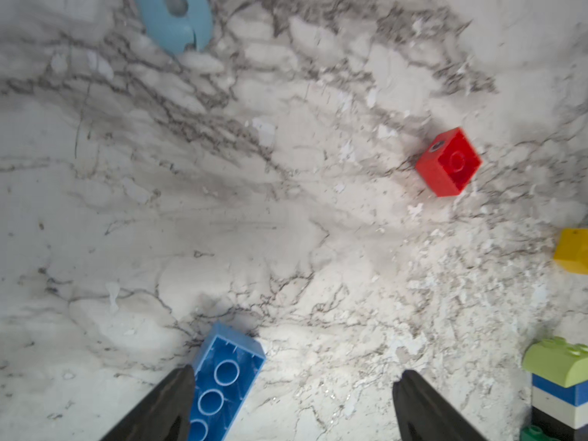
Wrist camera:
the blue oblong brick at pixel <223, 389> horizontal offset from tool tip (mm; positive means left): 39
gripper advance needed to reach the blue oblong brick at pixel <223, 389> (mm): 30
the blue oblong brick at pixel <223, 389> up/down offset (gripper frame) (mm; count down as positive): 51
